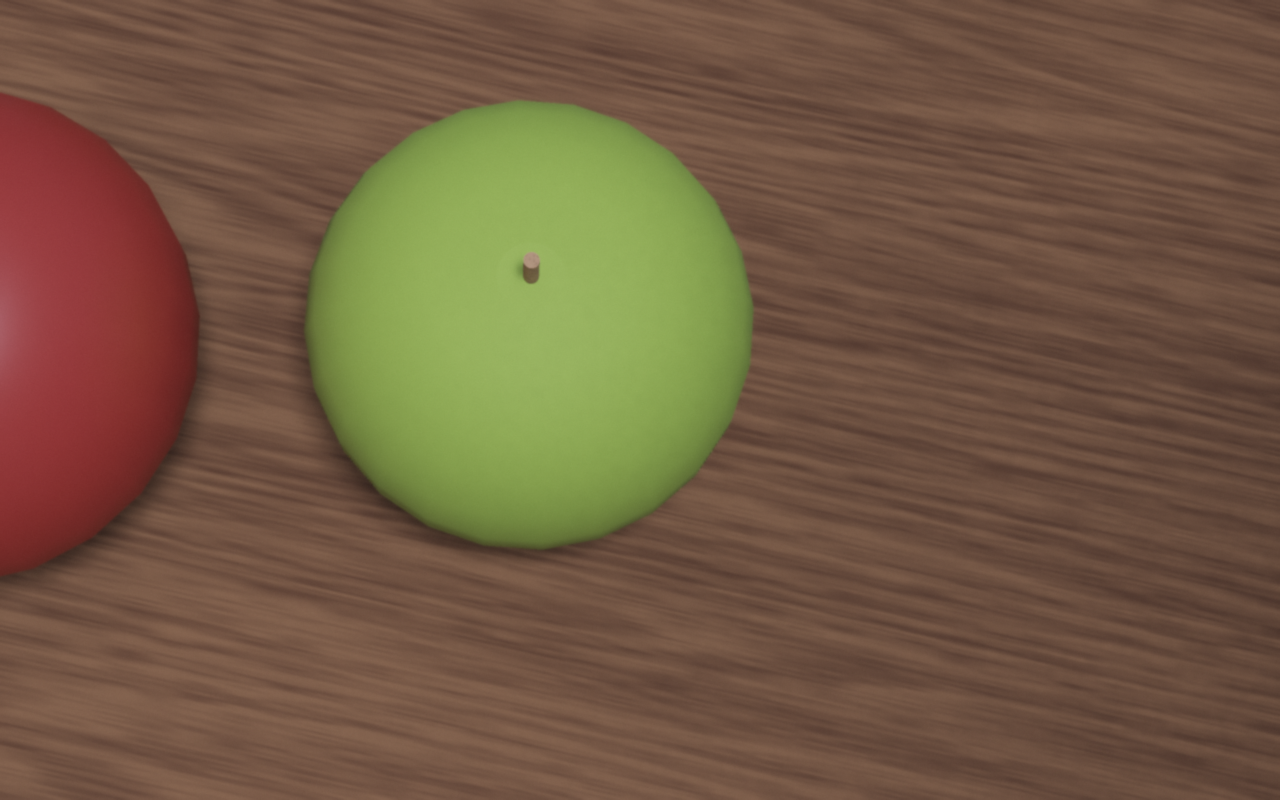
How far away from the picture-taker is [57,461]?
38.1 cm

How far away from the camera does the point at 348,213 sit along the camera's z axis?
39.9 centimetres

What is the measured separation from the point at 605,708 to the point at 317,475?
2.61 inches

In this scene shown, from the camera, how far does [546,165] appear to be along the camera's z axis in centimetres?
38.8

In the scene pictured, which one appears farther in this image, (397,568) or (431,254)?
(397,568)

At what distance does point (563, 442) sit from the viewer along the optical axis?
384 mm

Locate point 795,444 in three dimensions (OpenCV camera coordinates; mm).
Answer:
(28, 8, 448)

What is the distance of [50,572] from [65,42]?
0.098m

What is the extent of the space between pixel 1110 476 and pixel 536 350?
125 millimetres

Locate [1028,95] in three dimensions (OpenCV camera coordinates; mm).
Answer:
(73, -57, 463)

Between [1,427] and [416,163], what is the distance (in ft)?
0.252

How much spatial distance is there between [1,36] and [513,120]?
0.116 meters

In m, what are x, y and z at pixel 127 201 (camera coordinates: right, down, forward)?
(-0.082, -0.032, 0.393)

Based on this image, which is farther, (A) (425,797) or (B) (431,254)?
(A) (425,797)

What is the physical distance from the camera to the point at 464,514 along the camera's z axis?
39.6cm

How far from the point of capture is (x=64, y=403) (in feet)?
1.239

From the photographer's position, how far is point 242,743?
433 mm

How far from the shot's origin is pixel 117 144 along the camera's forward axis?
17.82 inches

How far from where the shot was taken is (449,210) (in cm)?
38.5

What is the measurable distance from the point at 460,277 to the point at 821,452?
0.095 m

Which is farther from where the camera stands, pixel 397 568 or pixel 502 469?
pixel 397 568
